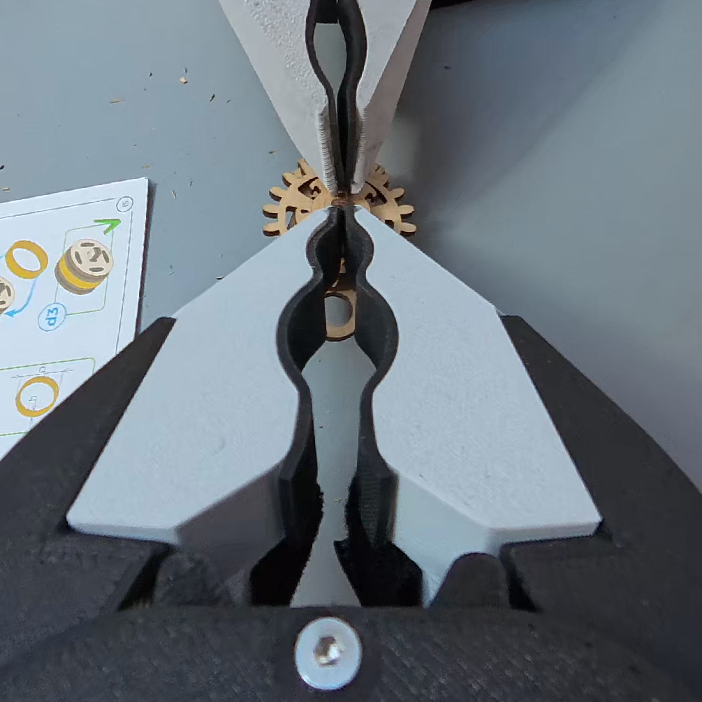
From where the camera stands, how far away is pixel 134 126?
8.13 inches

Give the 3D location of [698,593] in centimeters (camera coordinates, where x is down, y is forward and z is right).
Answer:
(2.4, 6.3, 3.6)

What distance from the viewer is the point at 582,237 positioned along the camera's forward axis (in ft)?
0.544

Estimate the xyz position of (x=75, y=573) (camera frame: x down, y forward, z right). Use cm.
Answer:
(2.3, 6.5, -3.0)

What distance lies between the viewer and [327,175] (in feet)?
0.480

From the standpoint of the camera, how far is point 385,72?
0.134 meters

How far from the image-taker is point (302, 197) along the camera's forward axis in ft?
0.507

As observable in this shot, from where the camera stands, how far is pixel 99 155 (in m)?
0.205

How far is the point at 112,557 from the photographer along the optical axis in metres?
0.066

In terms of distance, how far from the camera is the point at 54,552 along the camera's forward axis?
66 mm

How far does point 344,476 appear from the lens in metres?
0.158

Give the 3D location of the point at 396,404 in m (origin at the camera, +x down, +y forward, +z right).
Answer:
(0.007, 0.082, 0.006)
